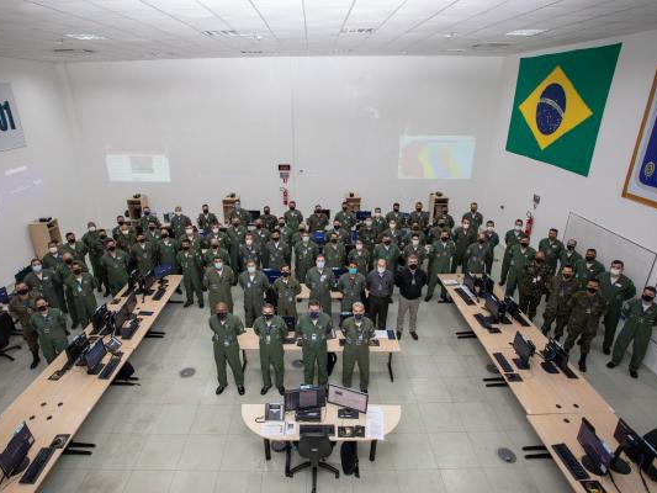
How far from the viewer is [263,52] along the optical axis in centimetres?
968

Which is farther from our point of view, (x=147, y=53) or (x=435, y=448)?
(x=147, y=53)

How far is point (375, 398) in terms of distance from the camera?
6.45 meters

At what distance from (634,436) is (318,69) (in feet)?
36.6

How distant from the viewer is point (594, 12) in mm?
5099

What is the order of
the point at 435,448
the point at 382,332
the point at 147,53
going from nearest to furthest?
the point at 435,448 < the point at 382,332 < the point at 147,53

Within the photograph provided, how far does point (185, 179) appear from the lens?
1301 centimetres

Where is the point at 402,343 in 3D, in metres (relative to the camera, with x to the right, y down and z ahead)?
(1.42, 1.86, 7.80)

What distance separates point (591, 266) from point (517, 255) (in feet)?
4.34

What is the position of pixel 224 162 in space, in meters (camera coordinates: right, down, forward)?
(-3.36, -2.73, 12.88)

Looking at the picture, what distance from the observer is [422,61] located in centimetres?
1210

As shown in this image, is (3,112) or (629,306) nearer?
(629,306)

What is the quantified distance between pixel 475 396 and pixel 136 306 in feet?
20.3

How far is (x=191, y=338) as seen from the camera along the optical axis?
7.90 meters

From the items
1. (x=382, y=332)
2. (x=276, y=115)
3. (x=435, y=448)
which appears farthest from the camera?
(x=276, y=115)

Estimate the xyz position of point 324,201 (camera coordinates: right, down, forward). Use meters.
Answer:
(-0.13, -1.50, 13.43)

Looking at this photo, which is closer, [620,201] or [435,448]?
[435,448]

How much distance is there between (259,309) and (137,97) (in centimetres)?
854

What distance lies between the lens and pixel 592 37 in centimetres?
767

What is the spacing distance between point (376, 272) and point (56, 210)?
31.8 ft

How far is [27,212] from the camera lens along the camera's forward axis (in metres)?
10.2

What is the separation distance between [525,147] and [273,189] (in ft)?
24.5

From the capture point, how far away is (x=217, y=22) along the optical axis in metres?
5.51
